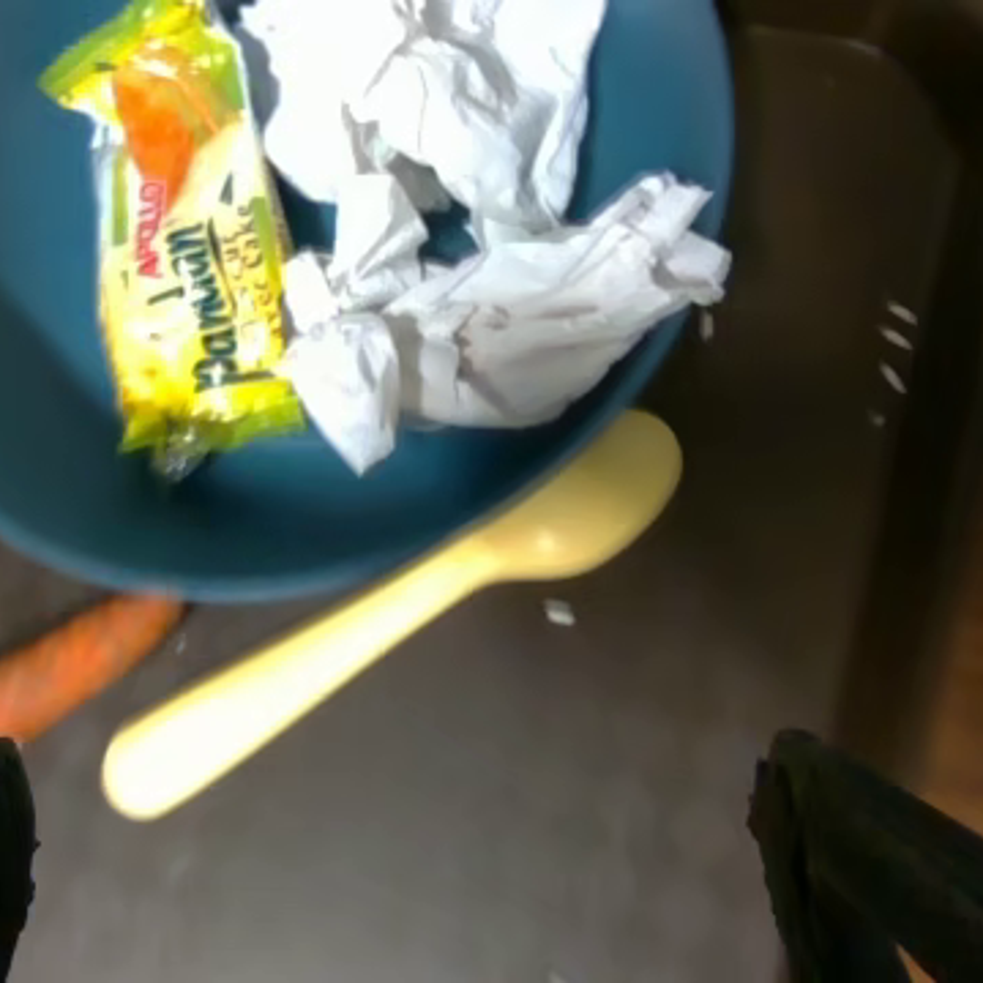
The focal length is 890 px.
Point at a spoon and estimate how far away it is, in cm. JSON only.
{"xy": [386, 615], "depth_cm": 21.4}
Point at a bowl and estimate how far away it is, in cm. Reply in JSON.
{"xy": [4, 301], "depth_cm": 23.3}
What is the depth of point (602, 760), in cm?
20.3
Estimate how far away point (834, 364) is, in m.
0.21
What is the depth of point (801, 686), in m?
0.20
